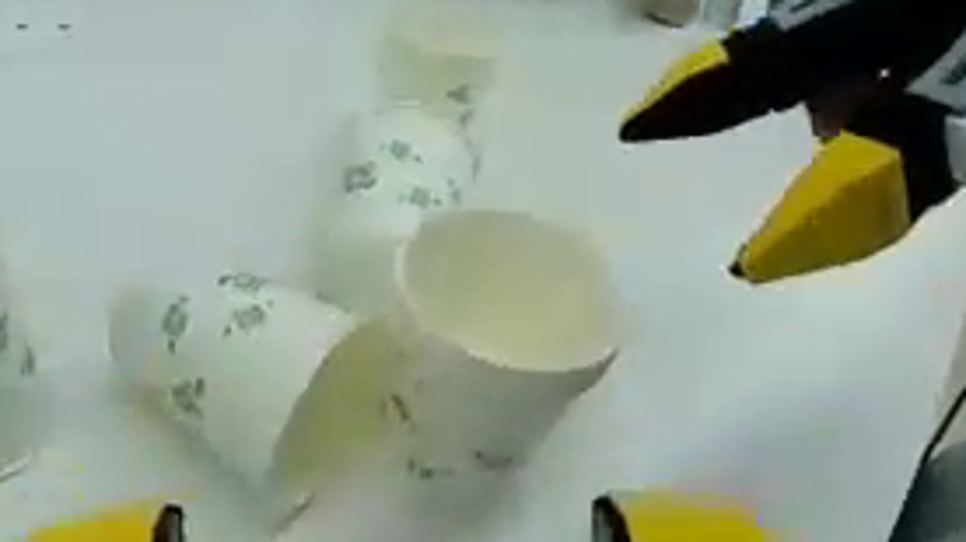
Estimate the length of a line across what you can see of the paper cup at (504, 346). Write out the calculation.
Real size ≈ 8.6 cm
Endpoints: (504, 211), (504, 470)
Size in pixels = 470 − 211 = 259 px
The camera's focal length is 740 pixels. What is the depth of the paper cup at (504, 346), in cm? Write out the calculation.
Distance = focal length × real size ÷ size in pixels = 740 × 8.6 ÷ 259 = 24.6 cm
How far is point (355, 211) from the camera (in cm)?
31.2
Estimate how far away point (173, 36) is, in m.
0.536
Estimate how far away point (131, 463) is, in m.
0.240
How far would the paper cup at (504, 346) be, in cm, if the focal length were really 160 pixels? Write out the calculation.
Distance = focal length × real size ÷ size in pixels = 160 × 8.6 ÷ 259 = 5.3 cm
